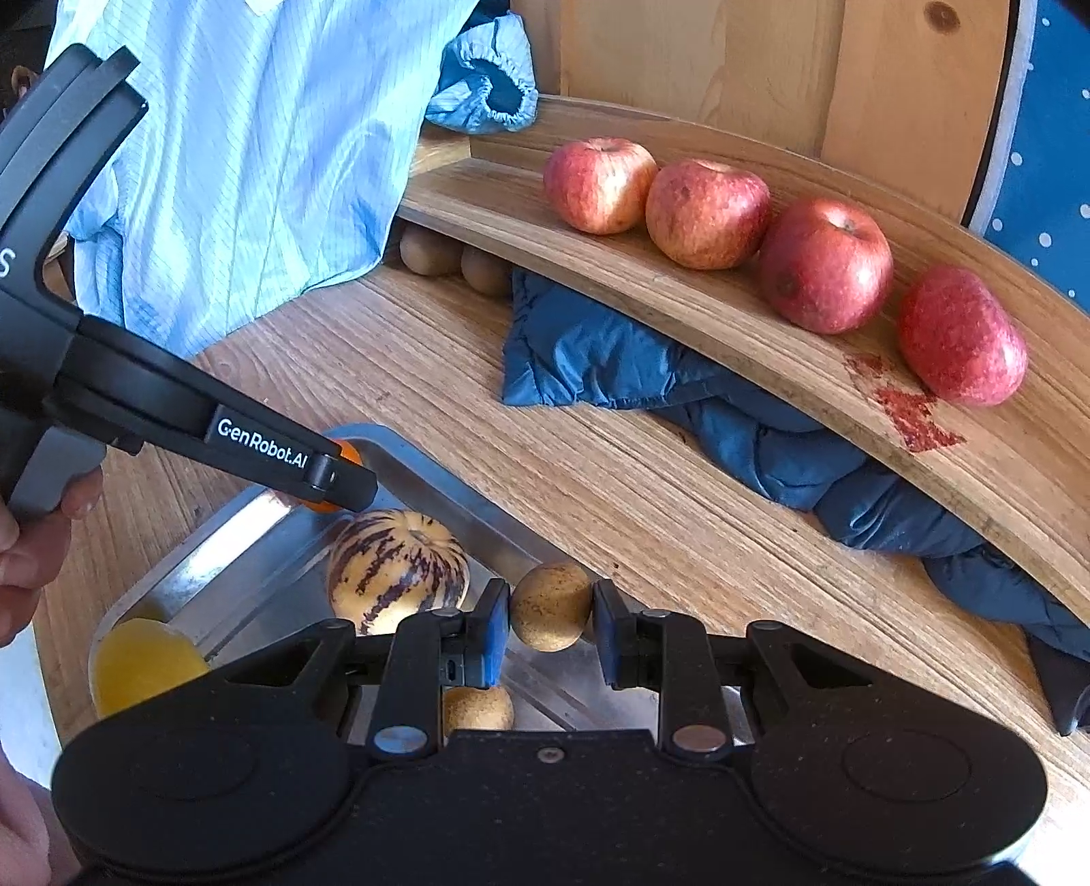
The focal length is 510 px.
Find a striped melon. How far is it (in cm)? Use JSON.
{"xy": [399, 569], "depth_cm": 15.4}
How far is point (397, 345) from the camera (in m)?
0.317
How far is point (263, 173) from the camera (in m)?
0.277
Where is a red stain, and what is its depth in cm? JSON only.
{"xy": [906, 408], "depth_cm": 18.4}
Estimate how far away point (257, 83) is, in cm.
22.6
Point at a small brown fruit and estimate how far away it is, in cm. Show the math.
Pixel: (550, 606)
Edge pixels: (548, 652), (553, 563)
Size in pixels = sqrt((553 - 548)^2 + (652 - 563)^2) = 89 px
Physical size ≈ 2.5 cm
Distance from the camera = focal length * physical size / size in pixels = 510 * 2.5 / 89 = 14.3 cm
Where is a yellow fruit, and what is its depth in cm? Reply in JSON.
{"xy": [139, 665], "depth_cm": 12.4}
